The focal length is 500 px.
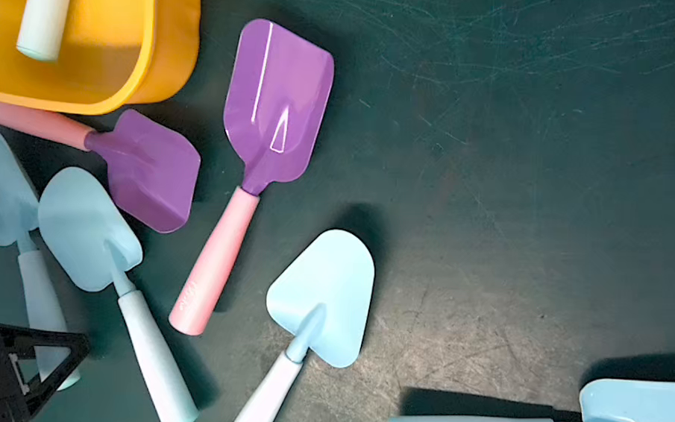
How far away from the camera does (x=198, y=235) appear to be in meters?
0.368

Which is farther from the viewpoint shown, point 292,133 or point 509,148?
point 292,133

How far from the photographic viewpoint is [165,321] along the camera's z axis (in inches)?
15.20

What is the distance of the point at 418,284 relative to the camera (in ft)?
1.037

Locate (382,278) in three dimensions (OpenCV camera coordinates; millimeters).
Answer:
(30, 41, 324)

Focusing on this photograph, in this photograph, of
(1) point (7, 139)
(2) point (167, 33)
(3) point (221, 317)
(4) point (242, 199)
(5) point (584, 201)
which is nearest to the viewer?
(5) point (584, 201)

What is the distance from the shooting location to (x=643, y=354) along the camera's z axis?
0.276 m

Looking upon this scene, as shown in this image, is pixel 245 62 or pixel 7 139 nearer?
pixel 245 62

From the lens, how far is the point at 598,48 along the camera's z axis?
0.272 meters

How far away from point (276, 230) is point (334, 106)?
0.087 m

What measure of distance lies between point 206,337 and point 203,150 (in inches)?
5.07

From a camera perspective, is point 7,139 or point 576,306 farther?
point 7,139

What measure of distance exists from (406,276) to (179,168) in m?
0.167

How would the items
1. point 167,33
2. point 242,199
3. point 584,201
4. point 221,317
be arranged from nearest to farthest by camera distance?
point 584,201 < point 167,33 < point 242,199 < point 221,317

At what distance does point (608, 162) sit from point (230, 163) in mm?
237

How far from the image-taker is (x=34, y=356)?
1.186ft

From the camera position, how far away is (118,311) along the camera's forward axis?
0.401 m

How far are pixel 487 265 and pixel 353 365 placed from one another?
0.110 meters

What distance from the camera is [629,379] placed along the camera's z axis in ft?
0.917

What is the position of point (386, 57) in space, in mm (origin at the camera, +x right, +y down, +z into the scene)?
(30, -86, 310)

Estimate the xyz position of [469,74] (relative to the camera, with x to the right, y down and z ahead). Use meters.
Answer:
(0.077, -0.073, 0.295)

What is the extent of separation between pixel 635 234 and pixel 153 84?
0.293 m

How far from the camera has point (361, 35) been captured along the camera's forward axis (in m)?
0.314
